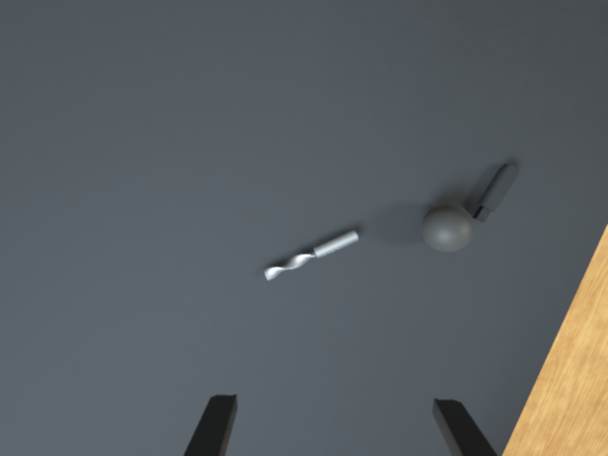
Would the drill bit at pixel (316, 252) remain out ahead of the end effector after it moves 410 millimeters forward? No.
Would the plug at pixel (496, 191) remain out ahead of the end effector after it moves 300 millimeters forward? No.
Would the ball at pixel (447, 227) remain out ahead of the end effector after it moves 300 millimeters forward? No.
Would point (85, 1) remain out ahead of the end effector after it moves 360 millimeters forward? No.
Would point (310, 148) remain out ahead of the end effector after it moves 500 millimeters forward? No.
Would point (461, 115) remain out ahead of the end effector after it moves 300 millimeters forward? No.
